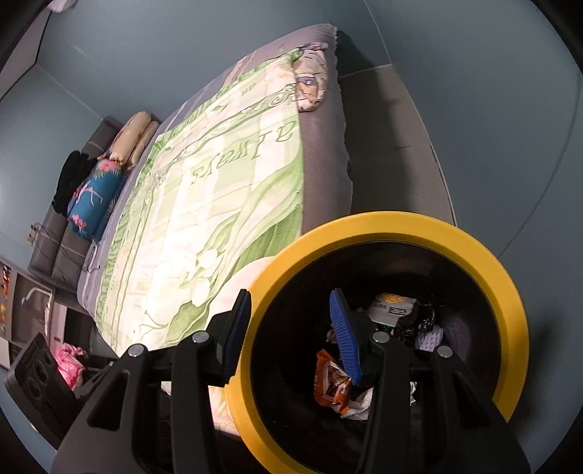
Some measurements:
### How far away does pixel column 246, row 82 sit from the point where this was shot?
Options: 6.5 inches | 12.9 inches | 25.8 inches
25.8 inches

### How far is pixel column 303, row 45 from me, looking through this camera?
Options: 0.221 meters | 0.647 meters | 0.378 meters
0.647 meters

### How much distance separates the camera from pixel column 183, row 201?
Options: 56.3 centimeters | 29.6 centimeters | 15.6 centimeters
56.3 centimeters

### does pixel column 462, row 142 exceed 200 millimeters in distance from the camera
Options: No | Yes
Yes

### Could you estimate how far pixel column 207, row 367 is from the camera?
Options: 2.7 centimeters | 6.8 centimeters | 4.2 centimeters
6.8 centimeters

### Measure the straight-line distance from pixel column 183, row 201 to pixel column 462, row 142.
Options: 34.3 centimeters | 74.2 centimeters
74.2 centimeters

